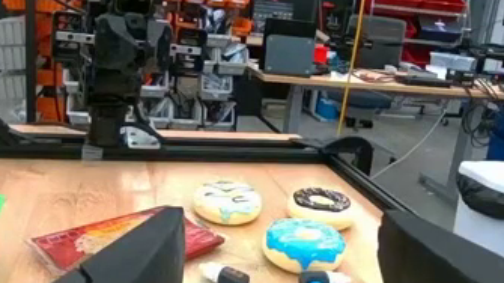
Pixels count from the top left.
[INFO] lateral correction for the doughnuts: right
[INFO] forward gap from fingertips along the gripper's axis to the doughnuts (m): 0.32
